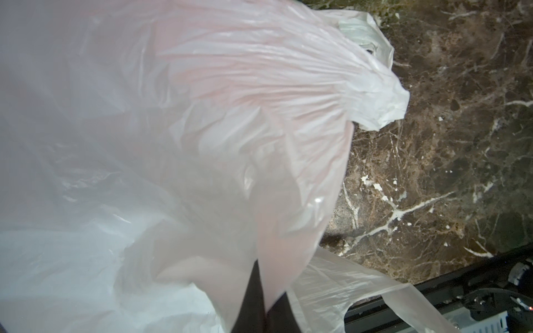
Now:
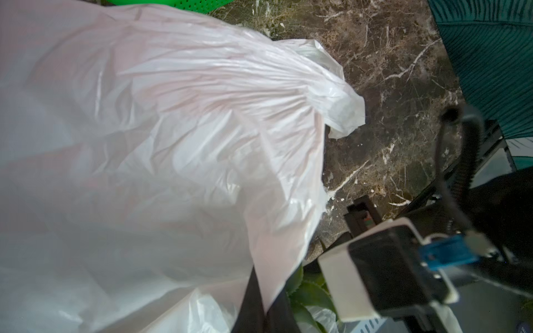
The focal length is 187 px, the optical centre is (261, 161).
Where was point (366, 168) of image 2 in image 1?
[447, 200]
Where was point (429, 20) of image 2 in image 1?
out of view
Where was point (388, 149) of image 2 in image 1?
[483, 187]
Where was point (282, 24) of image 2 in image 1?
[398, 15]
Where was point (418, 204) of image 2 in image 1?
[503, 261]
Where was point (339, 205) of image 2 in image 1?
[404, 229]
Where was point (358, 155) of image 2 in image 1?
[443, 182]
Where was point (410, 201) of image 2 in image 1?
[492, 255]
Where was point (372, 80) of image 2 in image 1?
[489, 101]
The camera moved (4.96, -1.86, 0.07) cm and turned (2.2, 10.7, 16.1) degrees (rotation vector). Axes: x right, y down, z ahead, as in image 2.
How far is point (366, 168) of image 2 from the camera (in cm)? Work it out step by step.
In image 1: (447, 200)
Lens distortion: small
With the camera's turn undone = (447, 200) rotated by (-2.2, -10.7, -16.1) degrees = (392, 160)
Parallax in x = 392 − 366 = 26 px
Pixels from centre = 392 − 261 = 131 px
Depth = (focal length × move right − pixels from centre × move ahead) / parallax = (187 × 4.96 − 131 × 0.07) / 26 = (927.52 − 9.17) / 26 = 918.35 / 26 = 35.3 cm
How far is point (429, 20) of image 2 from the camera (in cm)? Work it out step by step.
In image 1: out of view, so can't triangulate
Depth by eye ≈ 41.0 cm
